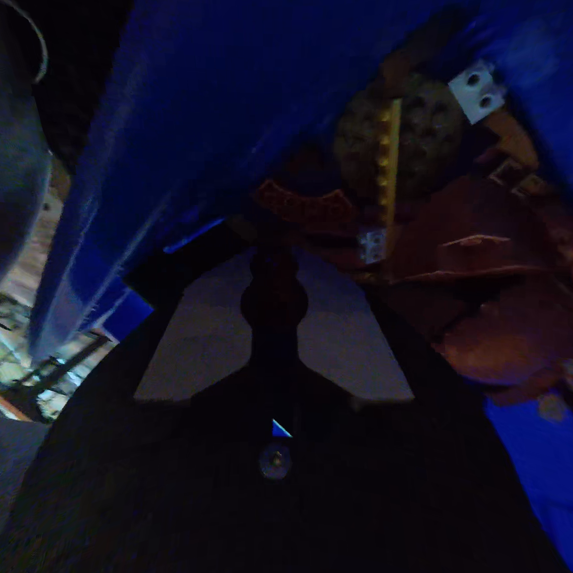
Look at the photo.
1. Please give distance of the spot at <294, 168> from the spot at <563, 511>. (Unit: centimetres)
It's about 19.0 centimetres.
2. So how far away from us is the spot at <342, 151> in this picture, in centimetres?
11.6 centimetres.
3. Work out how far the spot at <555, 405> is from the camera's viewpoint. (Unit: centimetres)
It's roughly 14.0 centimetres from the lens.
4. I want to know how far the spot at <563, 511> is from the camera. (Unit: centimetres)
Roughly 12.9 centimetres.
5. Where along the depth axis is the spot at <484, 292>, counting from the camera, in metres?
0.121 metres from the camera.
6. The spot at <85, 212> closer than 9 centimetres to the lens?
Yes
